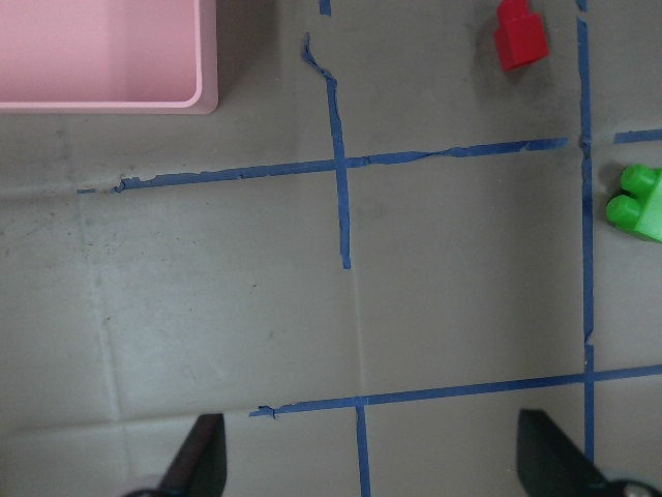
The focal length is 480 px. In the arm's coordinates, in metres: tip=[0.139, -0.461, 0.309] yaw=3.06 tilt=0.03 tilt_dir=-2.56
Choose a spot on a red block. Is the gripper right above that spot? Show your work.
Red block: pixel (520, 36)
Spot straight below the gripper: (340, 282)
Offset right in the picture: about 0.159 m
Offset up in the picture: about 0.222 m
Picture right, in the arm's axes = (cos(yaw), sin(yaw)) = (cos(3.06), sin(3.06)) = (-0.997, 0.082)
Picture up, in the arm's axes = (-sin(yaw), cos(yaw)) = (-0.082, -0.997)
Move = offset right * picture right + offset up * picture up = 0.159 * (-0.997, 0.082) + 0.222 * (-0.082, -0.997) = (-0.177, -0.208) m
New position = tip + move = (0.139, -0.461) + (-0.177, -0.208) = (-0.038, -0.669) m
Distance to move = sqrt((-0.177)^2 + (-0.208)^2) = 0.273 m
Lined up (within 0.02 m)? 0.273 >= 0.02, so no
